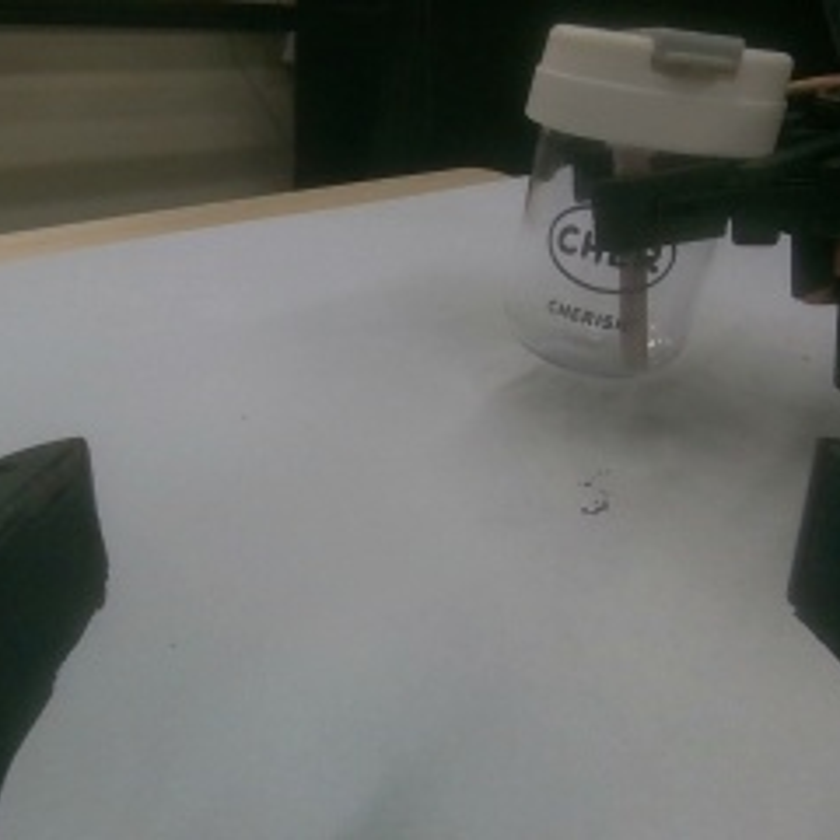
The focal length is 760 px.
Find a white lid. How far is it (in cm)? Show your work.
Pixel: (649, 89)
Opposite edges: (538, 73), (781, 105)
Size in pixels = √((781 - 538)² + (105 - 73)²) = 245 px
True size ≈ 7.5 cm
Depth = focal length × true size / size in pixels = 760 × 7.5 / 245 = 23.3 cm
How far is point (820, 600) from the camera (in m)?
0.089
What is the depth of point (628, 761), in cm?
17.3
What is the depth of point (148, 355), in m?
0.317
